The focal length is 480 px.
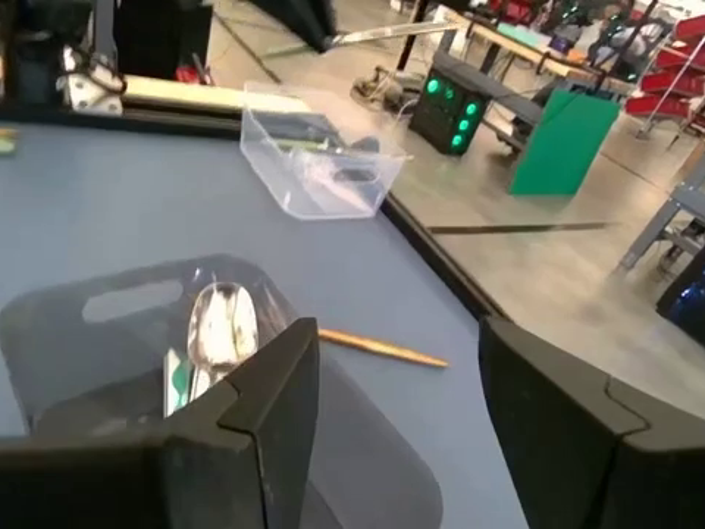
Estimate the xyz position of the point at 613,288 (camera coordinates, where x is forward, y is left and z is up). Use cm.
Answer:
(272.5, -149.3, -13.9)

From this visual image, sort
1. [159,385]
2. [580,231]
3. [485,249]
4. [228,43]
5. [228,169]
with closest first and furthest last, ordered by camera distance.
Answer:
[159,385]
[228,169]
[485,249]
[580,231]
[228,43]

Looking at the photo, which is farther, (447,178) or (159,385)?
(447,178)

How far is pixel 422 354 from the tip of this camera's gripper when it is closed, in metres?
0.297

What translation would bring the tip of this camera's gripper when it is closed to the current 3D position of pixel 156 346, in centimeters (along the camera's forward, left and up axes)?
(19.0, 13.3, -3.3)

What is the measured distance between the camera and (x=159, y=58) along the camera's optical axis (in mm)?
2331

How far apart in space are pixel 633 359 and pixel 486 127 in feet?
7.816

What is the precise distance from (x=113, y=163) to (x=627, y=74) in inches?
160.11

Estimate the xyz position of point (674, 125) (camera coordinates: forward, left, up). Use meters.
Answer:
(5.701, -3.879, 1.669)

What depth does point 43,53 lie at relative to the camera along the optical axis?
1.577ft

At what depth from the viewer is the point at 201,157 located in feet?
1.819

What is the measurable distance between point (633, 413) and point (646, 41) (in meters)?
4.403

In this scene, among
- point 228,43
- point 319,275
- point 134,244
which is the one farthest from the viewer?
point 228,43

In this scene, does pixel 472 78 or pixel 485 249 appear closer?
pixel 485 249

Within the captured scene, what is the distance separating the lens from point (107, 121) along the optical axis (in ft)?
1.753

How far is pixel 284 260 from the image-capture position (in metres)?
0.449

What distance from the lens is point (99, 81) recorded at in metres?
0.549

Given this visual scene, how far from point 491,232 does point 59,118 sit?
2.552 meters

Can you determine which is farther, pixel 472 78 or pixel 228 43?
pixel 228 43

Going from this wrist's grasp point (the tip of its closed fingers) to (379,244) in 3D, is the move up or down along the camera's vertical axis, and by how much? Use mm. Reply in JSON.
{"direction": "up", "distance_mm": 40}

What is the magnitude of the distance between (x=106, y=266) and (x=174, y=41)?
235.7 cm

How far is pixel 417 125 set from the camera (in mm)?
3731

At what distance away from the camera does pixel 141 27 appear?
7.332 ft

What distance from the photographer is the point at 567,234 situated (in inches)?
123.43

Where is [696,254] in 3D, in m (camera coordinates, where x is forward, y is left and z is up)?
(2.639, -1.915, 0.053)

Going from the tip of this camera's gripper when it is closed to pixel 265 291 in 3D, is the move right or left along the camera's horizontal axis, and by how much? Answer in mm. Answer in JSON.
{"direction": "left", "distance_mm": 65}

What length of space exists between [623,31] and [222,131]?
382.9cm
